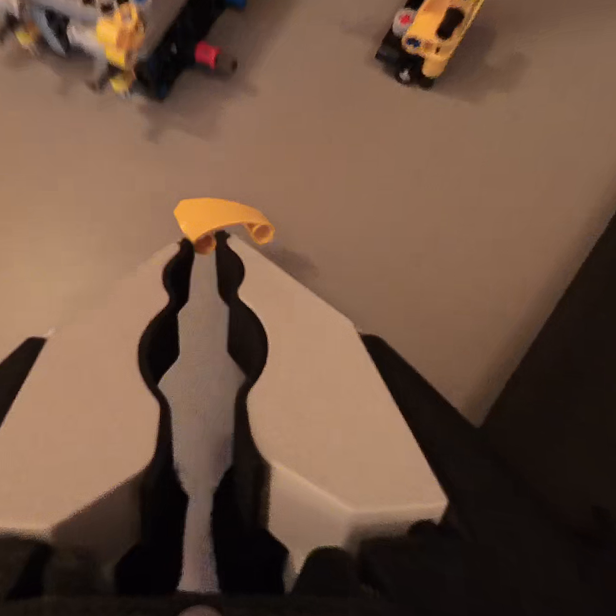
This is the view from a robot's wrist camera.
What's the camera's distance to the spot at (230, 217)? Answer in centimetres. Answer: 14.4cm, roughly.
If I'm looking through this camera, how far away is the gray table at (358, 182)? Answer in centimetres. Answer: 18.1cm or so.
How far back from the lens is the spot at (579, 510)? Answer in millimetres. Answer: It's 137mm away.
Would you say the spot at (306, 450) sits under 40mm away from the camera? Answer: no
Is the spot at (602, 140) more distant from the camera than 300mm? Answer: no
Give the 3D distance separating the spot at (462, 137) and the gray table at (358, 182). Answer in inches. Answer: ~1.5in
